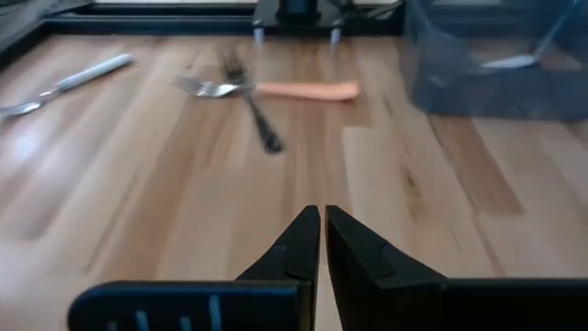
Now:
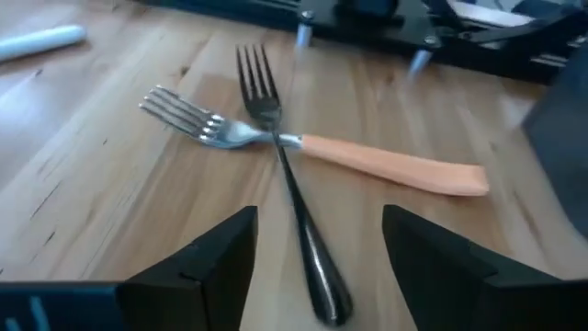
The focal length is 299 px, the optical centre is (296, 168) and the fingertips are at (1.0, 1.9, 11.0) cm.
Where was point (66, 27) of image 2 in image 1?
[121, 55]
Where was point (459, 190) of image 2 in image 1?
[343, 96]
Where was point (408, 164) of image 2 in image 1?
[316, 88]
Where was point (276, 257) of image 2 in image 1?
[246, 135]
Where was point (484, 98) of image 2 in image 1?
[378, 51]
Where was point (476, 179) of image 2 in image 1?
[351, 88]
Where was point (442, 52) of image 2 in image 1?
[349, 28]
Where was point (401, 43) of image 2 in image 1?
[321, 28]
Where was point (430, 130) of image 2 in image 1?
[337, 73]
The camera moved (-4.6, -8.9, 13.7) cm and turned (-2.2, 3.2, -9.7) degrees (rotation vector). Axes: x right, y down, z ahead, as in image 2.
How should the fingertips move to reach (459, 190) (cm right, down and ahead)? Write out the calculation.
In image 1: (343, 96)
Lens distortion: small
Without the rotation = (343, 96) rotated by (2.2, -3.2, 9.7) degrees = (339, 92)
Disparity in x = 339 − 459 = -120 px
Pixels from centre = 339 − 296 = 43 px
Depth = (focal length × move right − pixels from centre × move ahead) / disparity = (299 × (-4.6) − 43 × 13.7) / (-120) = (-1375.4 − 589.1) / (-120) = -1964.5 / (-120) = 16.4 cm
Right of the camera ≈ 9.1 cm
Down from the camera ≈ 1.2 cm
From the fingertips = (right, down, depth) − fingertips = (9.1, 1.2, 16.4) − (1.0, 1.9, 11.0) = (8.1, -0.7, 5.4) cm
Between the fingers? no
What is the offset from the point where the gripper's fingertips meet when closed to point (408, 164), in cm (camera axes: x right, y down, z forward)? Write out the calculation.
In image 1: (316, 88)
Lens distortion: small
Without the rotation = (316, 88) rotated by (2.2, -3.2, 9.7) degrees = (314, 79)
Disparity in x = 314 − 408 = -94 px
Pixels from centre = 314 − 296 = 18 px
Depth = (focal length × move right − pixels from centre × move ahead) / disparity = (299 × (-4.6) − 18 × 13.7) / (-94) = (-1375.4 − 246.6) / (-94) = -1622 / (-94) = 17.3 cm
Right of the camera = (x − centre x) × depth / focal length = (408 − 296) × 17.3 / 299 = 6.5 cm
Down from the camera = (y − centre y) × depth / focal length = (164 − 168) × 17.3 / 299 = -0.2 cm
From the fingertips = (right, down, depth) − fingertips = (6.5, -0.2, 17.3) − (1.0, 1.9, 11.0) = (5.5, -2.1, 6.3) cm
Between the fingers? no
